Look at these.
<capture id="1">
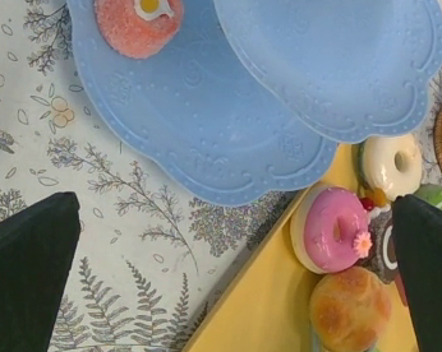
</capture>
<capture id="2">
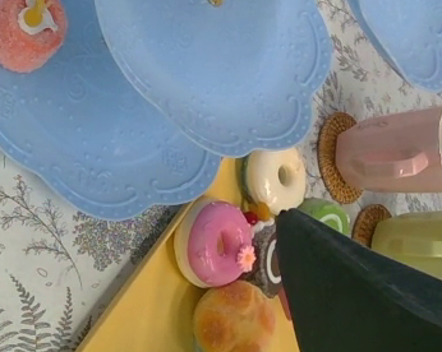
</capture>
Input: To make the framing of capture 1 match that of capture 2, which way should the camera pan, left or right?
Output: Right
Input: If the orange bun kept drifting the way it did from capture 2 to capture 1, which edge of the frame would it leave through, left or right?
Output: Right
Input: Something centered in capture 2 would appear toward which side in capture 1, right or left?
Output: Right
